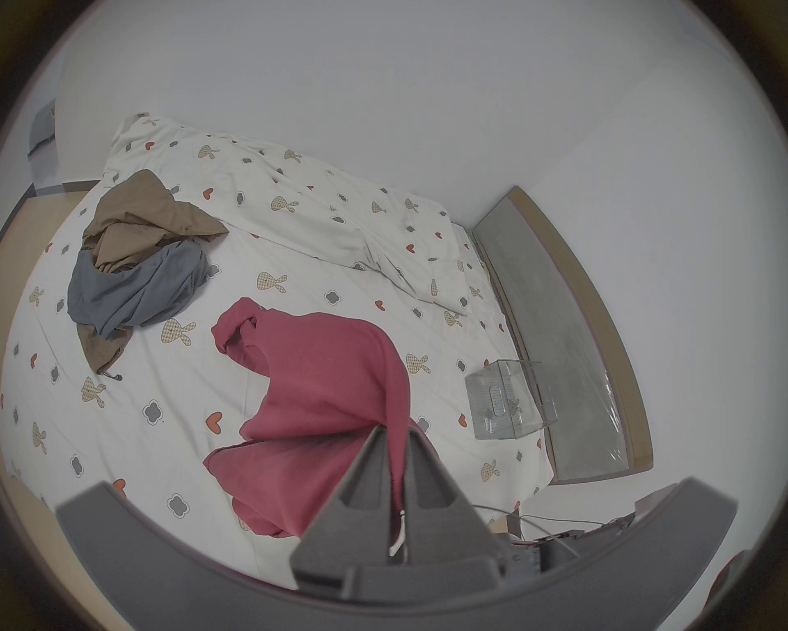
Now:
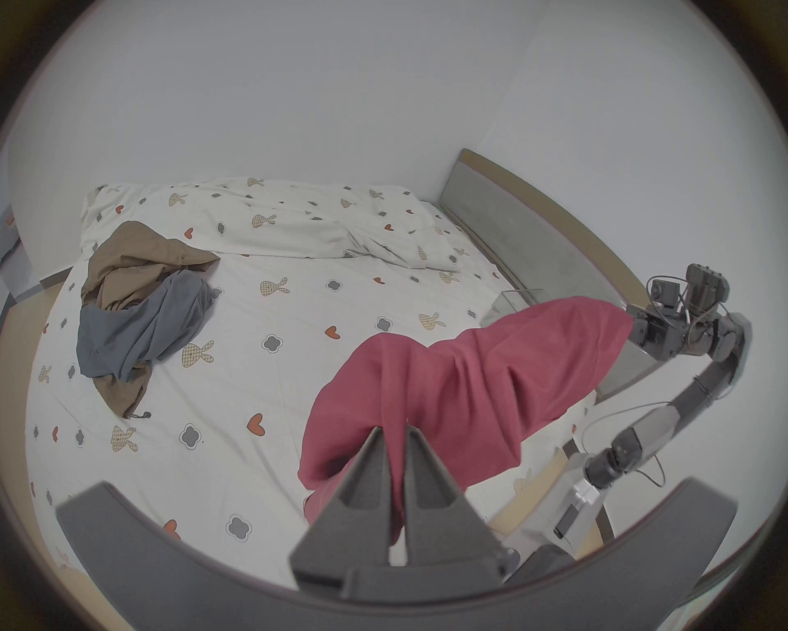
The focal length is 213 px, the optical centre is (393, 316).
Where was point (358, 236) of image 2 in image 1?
[374, 251]
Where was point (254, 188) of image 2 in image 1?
[289, 162]
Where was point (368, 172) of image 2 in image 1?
[411, 180]
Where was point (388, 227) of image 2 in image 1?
[410, 247]
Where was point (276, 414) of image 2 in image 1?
[235, 417]
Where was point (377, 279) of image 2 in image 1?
[378, 302]
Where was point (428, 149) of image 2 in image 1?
[479, 175]
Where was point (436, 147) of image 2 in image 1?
[488, 176]
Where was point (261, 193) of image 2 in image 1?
[294, 170]
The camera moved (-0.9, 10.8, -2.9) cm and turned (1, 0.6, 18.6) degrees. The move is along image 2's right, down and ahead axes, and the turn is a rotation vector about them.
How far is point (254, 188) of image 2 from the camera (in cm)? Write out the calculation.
Same point in image 1: (289, 162)
Lens distortion: too large to triangulate
Depth by eye ~ 73.7 cm
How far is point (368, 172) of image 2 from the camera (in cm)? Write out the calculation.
Same point in image 1: (411, 180)
Lens distortion: too large to triangulate
Depth by eye ~ 101.9 cm
